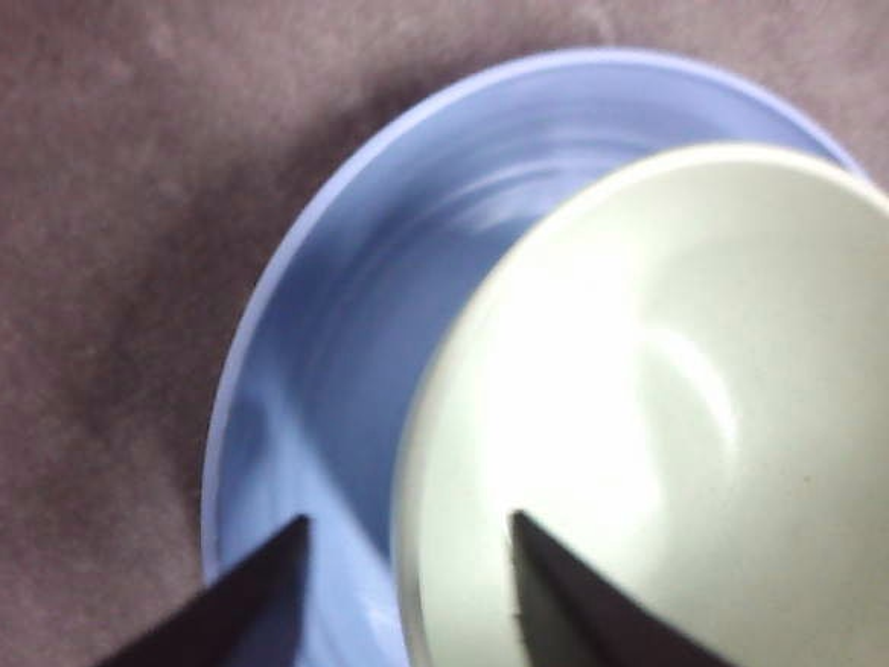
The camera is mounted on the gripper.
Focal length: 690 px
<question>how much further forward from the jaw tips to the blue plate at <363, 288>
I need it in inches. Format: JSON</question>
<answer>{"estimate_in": 1.8}</answer>
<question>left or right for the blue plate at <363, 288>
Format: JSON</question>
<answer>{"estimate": "left"}</answer>
